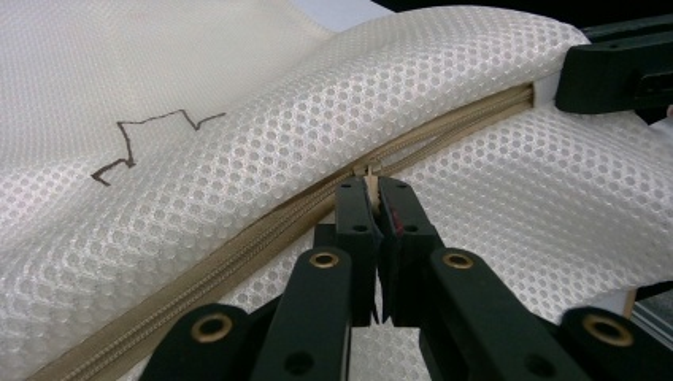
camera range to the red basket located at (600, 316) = No red basket visible
